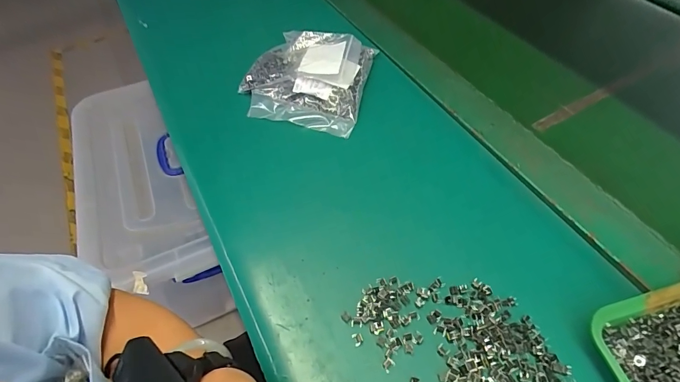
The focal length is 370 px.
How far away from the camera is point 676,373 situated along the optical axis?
25.7 centimetres

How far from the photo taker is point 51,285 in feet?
0.828

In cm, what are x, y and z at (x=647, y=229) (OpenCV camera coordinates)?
(28.8, 3.6, 34.7)

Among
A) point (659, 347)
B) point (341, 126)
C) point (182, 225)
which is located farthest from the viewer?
point (182, 225)

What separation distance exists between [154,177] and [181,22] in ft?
1.250

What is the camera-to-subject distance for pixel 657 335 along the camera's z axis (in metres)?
0.274

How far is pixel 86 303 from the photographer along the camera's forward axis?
26.7 cm

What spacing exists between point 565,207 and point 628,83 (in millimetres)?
240

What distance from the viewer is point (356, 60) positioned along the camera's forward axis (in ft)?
1.533

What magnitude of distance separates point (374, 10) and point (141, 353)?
71.1cm

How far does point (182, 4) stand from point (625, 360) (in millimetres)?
963

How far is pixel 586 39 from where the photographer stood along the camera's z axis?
101.1 cm

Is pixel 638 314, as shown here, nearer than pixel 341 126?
Yes

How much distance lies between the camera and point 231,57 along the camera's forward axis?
1.093m

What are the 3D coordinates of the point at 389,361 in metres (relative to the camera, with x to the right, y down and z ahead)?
(0.037, 0.128, 0.278)

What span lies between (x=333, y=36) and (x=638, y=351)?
0.444 metres

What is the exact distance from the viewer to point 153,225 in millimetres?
778

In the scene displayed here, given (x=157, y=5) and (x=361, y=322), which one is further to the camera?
(x=157, y=5)

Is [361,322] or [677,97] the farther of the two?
[677,97]

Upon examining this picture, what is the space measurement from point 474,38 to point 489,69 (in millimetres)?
139

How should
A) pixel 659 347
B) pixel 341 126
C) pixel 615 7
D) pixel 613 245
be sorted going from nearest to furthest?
pixel 659 347
pixel 613 245
pixel 341 126
pixel 615 7

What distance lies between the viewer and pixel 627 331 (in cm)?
27.9

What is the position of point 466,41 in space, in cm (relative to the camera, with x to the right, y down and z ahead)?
(37.8, -44.4, 110.3)
